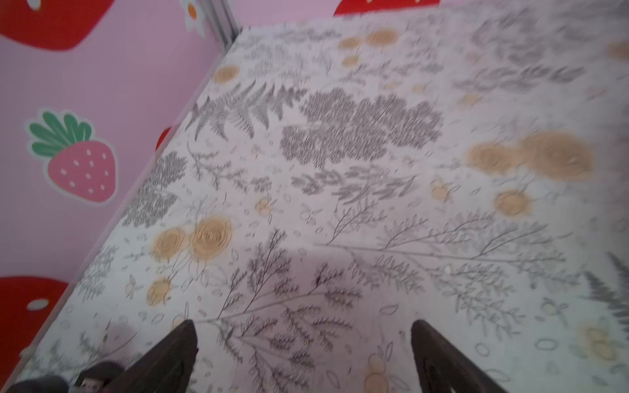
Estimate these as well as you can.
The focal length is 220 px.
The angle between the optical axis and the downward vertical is 33 deg.
